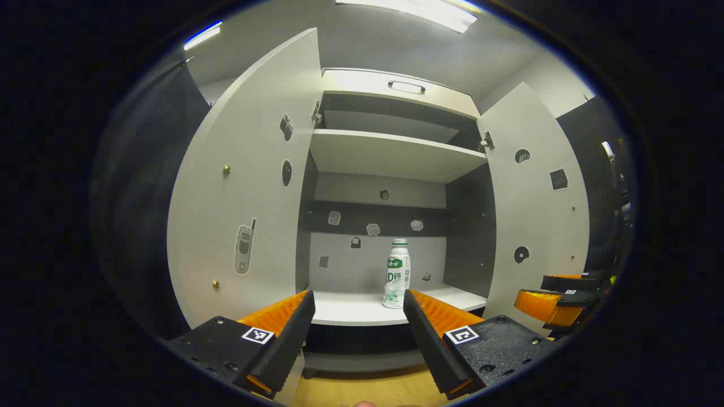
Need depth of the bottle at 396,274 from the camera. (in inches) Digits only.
15.2

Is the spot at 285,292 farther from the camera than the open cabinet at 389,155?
No

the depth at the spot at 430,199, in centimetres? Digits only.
65.2

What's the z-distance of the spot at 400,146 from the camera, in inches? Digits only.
16.6

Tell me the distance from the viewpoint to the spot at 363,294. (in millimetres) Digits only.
510

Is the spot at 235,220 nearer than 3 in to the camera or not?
No

